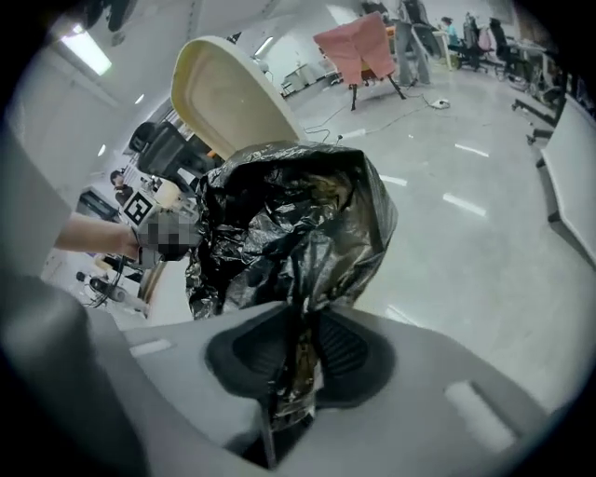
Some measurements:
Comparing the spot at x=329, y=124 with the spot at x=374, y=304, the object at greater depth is the spot at x=329, y=124.
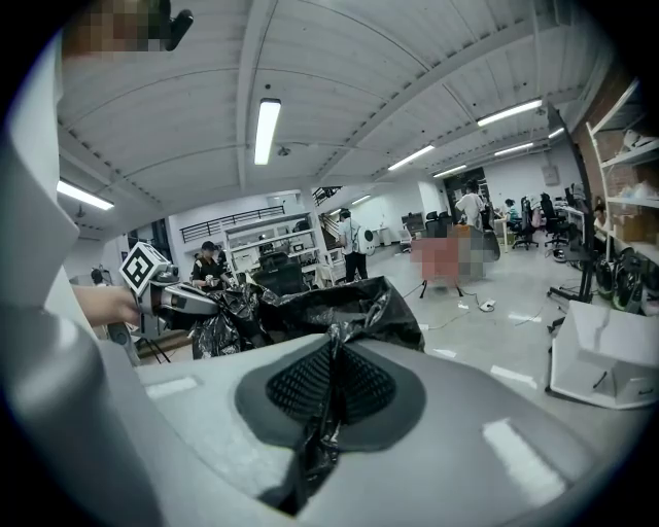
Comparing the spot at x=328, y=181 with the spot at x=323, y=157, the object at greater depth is the spot at x=328, y=181.
